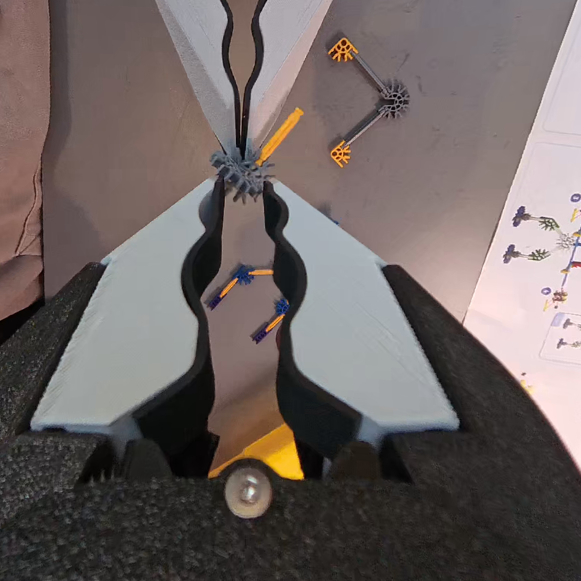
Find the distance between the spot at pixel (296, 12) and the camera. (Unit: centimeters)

13cm.

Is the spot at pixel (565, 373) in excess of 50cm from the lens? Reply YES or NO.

NO.

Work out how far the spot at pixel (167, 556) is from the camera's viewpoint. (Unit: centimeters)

5cm.

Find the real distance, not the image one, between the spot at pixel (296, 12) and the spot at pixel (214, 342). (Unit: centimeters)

31cm.

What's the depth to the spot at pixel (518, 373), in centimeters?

39cm.

